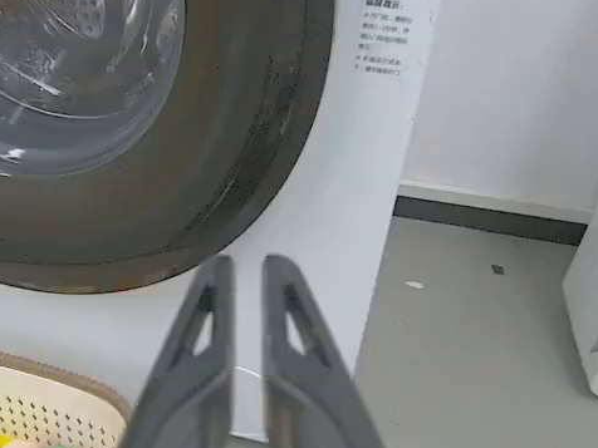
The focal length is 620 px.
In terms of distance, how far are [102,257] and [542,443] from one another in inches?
21.40

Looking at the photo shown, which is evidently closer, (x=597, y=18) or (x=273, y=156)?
(x=273, y=156)

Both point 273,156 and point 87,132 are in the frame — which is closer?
point 273,156

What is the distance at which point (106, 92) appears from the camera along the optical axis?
470 millimetres

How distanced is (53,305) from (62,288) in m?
0.081

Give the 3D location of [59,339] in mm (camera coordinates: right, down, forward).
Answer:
(-239, 115, 593)

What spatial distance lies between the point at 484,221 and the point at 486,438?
0.406 metres

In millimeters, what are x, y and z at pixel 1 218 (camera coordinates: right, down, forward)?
(-243, -5, 482)

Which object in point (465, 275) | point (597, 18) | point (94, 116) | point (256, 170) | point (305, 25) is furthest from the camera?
point (465, 275)

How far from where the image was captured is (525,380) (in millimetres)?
796

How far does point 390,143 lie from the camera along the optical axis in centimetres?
42.4

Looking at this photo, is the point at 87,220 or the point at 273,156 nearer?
the point at 273,156

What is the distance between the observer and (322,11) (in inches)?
13.34

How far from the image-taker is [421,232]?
3.403 ft

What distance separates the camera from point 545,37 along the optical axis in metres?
0.849

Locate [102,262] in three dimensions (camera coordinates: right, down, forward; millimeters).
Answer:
(-156, 30, 475)

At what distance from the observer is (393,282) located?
926 millimetres

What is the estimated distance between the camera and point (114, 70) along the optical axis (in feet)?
1.513

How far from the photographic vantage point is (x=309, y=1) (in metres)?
0.338

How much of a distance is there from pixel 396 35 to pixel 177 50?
0.148 m

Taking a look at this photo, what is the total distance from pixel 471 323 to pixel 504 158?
0.257m

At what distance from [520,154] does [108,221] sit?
0.687 m

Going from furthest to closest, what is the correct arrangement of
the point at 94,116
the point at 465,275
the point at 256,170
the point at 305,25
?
the point at 465,275
the point at 94,116
the point at 256,170
the point at 305,25
